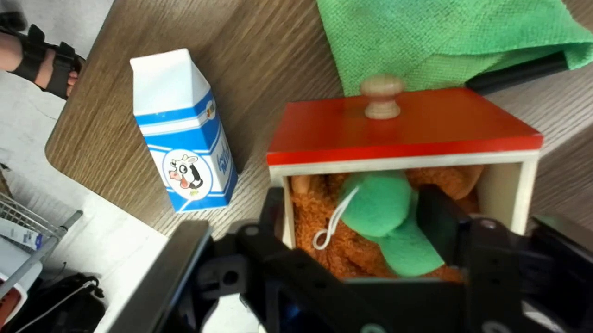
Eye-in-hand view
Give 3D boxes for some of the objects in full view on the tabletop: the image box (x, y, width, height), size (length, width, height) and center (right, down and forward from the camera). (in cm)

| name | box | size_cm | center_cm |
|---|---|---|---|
| blue white milk carton | [130, 49, 108, 163] | [10.1, 4.2, 4.3] | [-7.1, -2.5, 23.1] |

